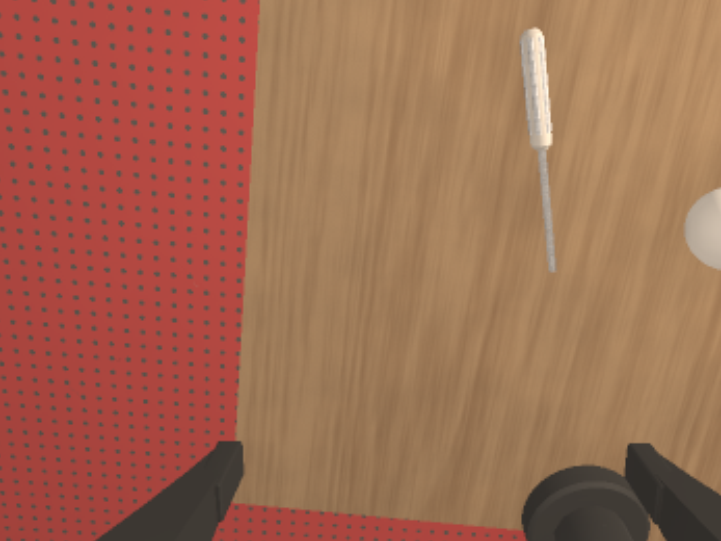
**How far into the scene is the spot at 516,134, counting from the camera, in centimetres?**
The depth is 32.5 cm.

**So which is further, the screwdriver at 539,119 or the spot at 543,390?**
Looks like the spot at 543,390.

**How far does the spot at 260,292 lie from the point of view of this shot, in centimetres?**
Depth: 36.8 cm.

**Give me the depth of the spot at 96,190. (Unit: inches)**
Around 13.9 in.

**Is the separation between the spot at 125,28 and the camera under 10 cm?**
No

